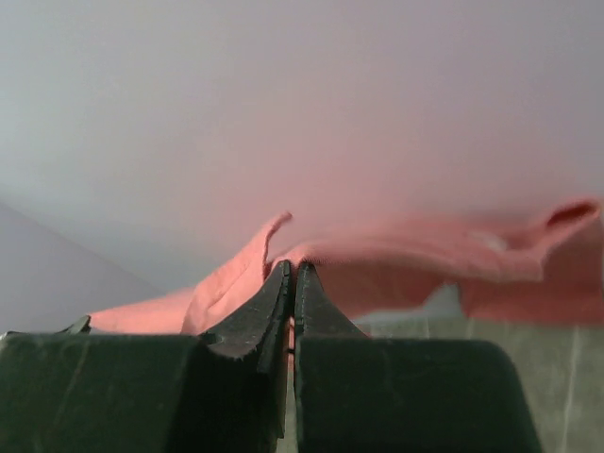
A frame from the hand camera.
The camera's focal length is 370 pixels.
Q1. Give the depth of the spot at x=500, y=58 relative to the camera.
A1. 30.3 centimeters

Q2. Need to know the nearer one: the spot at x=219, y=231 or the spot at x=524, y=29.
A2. The spot at x=524, y=29

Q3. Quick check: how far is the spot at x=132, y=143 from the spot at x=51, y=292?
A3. 48.7 centimeters

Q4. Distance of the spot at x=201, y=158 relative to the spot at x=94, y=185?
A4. 25.1 centimeters

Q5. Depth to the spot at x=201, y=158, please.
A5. 49.4 centimeters

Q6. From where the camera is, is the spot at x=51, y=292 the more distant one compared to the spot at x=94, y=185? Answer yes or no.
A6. Yes

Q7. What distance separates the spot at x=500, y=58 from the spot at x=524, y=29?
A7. 2.6 centimeters

